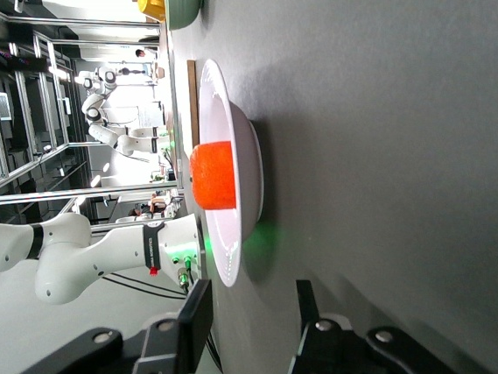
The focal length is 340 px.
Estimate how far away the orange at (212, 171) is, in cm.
31.4
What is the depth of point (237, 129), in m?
0.254
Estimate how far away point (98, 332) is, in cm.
11.2
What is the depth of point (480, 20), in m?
0.092
